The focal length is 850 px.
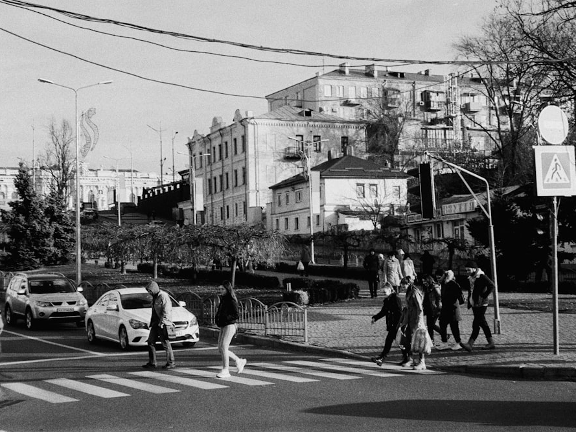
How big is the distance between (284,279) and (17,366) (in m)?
19.4

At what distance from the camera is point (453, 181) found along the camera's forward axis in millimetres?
79354

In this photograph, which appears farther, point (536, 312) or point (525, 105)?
point (525, 105)

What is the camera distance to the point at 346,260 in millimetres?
50581

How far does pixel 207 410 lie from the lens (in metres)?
11.8

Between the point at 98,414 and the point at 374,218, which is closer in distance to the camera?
the point at 98,414

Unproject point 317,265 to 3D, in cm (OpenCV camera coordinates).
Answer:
(174, 293, 5086)

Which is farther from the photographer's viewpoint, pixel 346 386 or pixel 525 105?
pixel 525 105

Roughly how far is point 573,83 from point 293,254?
32.8 metres

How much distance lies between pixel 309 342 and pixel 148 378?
567 centimetres

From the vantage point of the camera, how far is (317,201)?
58353 mm

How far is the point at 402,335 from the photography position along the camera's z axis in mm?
16502

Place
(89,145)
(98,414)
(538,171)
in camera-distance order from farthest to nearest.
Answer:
1. (89,145)
2. (538,171)
3. (98,414)

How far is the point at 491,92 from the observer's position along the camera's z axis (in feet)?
186

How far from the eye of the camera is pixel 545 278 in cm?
4724

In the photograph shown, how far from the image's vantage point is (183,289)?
125 ft

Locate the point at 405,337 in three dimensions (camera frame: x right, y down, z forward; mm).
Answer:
(2253, 2340, 16376)

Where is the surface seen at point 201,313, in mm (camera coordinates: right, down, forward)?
(-2561, 2890, 25429)

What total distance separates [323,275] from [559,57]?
22.1 m

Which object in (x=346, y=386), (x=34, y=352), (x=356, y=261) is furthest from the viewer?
(x=356, y=261)

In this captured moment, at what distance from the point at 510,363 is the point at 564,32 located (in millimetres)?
16560

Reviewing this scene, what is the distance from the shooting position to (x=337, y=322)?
24560 millimetres

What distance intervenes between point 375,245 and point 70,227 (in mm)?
23081
